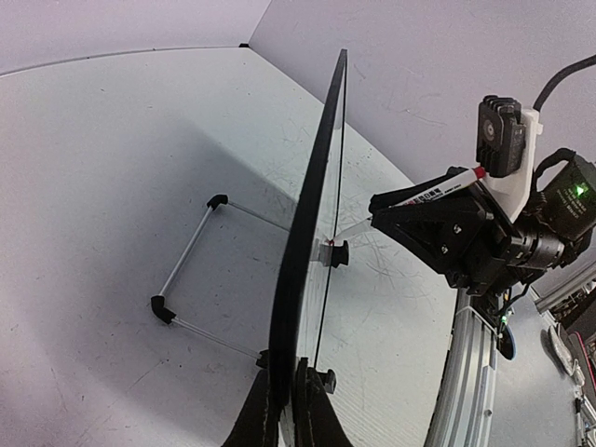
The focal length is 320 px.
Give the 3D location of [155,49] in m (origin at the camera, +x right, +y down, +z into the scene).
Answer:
(-0.271, -0.339, 0.541)

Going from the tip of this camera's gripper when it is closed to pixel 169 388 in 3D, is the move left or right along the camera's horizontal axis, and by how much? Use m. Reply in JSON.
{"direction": "left", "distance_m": 0.092}

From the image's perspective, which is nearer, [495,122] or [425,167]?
[495,122]

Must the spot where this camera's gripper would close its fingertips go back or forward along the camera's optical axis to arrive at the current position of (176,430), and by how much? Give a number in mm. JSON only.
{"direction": "forward", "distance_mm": 91}

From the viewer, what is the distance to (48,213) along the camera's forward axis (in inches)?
9.19

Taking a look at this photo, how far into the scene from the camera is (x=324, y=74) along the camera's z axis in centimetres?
70.5

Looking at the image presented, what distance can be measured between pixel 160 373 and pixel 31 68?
0.490 metres

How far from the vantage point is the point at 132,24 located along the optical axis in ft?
1.474

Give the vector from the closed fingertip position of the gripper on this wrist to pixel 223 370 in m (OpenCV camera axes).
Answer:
(-0.054, 0.073, 0.142)

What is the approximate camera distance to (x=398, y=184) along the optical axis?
0.620 meters

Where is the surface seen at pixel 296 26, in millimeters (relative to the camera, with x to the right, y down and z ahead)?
(16, -473, 688)

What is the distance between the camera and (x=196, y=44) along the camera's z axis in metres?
0.621

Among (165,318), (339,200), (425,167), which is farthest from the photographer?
(425,167)

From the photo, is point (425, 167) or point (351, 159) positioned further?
point (425, 167)

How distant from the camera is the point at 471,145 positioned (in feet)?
1.956

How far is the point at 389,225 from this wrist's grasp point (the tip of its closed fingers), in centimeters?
15.1

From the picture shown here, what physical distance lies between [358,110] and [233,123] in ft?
1.152

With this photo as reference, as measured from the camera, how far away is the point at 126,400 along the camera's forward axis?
0.181 metres

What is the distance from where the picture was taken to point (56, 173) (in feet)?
0.856

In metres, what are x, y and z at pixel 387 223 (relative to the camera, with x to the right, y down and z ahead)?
(0.069, 0.004, 0.218)

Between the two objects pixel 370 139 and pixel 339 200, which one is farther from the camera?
pixel 370 139

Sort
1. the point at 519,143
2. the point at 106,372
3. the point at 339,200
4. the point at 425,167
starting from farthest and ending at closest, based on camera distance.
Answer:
1. the point at 425,167
2. the point at 339,200
3. the point at 106,372
4. the point at 519,143

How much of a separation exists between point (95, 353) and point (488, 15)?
2.622 ft

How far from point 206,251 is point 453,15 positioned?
650 mm

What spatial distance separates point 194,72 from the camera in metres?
0.518

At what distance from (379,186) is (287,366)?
0.537 metres

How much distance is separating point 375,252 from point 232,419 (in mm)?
300
